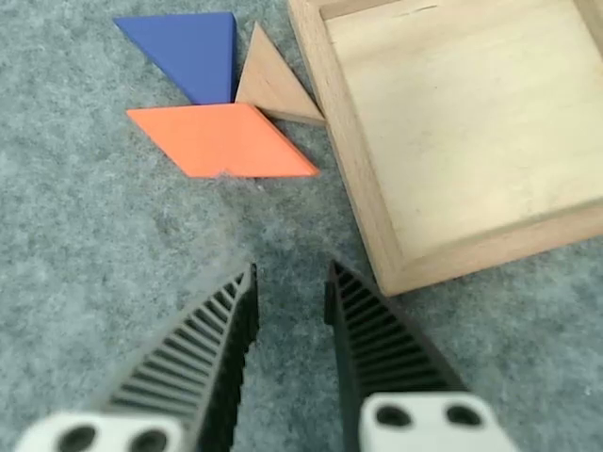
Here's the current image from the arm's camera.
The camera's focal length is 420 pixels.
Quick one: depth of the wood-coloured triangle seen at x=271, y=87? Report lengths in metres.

about 0.151 metres

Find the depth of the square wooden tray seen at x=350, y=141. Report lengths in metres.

about 0.144 metres

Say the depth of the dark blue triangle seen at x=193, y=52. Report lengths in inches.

about 6.1 inches

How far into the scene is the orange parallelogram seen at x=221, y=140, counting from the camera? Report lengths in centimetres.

about 14.5 centimetres

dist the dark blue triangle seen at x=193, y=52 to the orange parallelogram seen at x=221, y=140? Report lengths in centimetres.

about 3.7 centimetres

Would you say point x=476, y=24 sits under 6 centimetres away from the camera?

no

